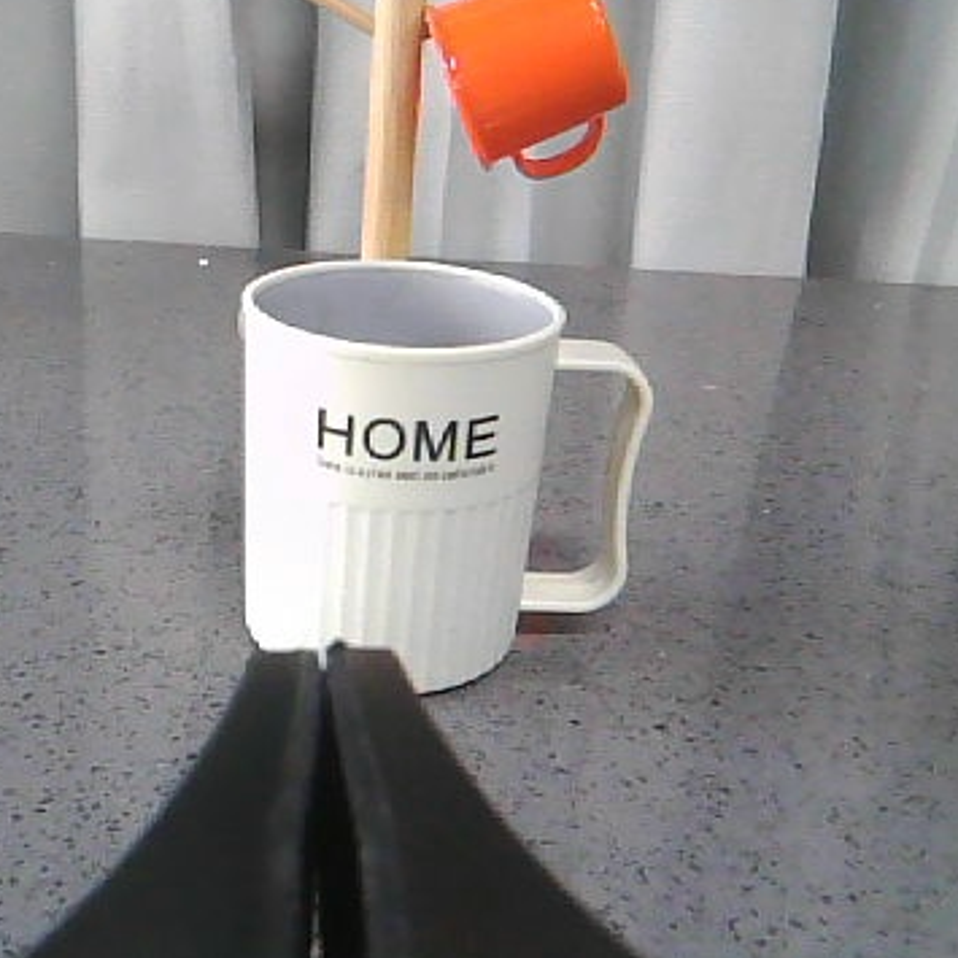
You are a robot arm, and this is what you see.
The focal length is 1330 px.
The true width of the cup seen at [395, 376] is 10.3 cm.
